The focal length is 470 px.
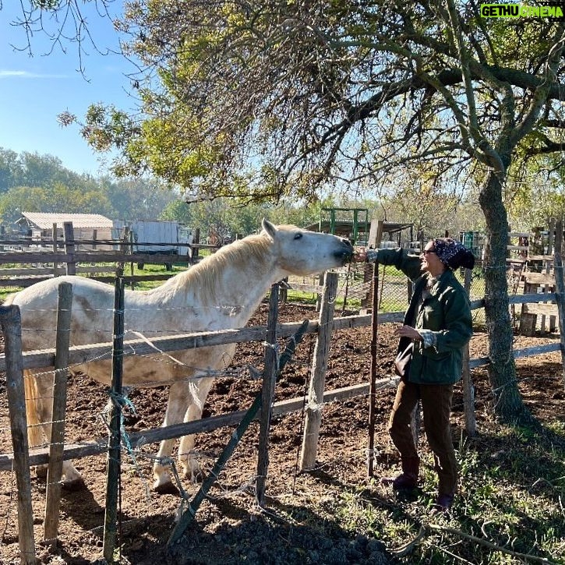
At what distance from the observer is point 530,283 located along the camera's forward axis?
473 inches

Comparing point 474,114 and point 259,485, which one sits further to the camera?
point 474,114

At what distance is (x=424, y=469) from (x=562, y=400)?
3.33 metres

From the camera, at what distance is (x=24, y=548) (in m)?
2.62

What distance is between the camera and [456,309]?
3.59 metres

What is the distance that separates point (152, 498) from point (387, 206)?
22.1 feet

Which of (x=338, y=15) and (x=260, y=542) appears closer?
(x=260, y=542)

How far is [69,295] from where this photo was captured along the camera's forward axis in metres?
2.72

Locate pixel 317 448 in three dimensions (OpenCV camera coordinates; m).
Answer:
(0.34, 1.63, 4.65)

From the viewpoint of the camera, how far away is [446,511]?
3742 millimetres

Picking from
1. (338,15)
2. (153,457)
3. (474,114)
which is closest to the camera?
(153,457)

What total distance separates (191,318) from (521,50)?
22.4 ft

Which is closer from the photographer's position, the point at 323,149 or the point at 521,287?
the point at 323,149

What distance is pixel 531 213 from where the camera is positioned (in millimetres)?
26094

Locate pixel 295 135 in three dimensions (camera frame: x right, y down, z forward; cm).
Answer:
(17, -192, 621)

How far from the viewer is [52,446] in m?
2.82

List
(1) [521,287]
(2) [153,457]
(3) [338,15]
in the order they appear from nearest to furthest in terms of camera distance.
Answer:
(2) [153,457] < (3) [338,15] < (1) [521,287]

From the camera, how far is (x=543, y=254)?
14203 millimetres

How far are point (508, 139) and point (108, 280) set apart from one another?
10.5 meters

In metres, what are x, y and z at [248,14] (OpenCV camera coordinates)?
(-0.32, -2.55, 4.51)

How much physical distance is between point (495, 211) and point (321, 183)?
287 cm

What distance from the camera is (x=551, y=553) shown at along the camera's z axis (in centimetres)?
338

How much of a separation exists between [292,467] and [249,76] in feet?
13.2
